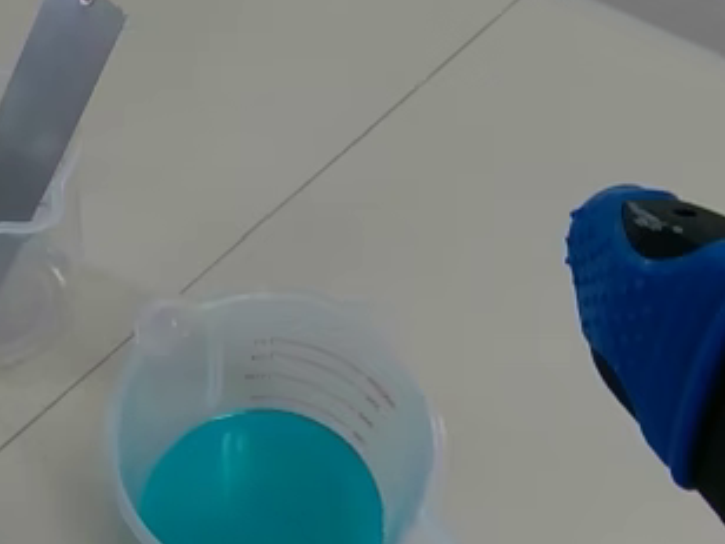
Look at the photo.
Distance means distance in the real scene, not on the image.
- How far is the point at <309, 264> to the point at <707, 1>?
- 41.8 centimeters
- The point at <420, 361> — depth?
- 38.4 centimeters
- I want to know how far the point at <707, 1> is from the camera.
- 66.4 centimeters
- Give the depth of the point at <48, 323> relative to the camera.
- 35.9 centimeters
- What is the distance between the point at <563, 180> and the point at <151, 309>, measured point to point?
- 21.0 centimeters
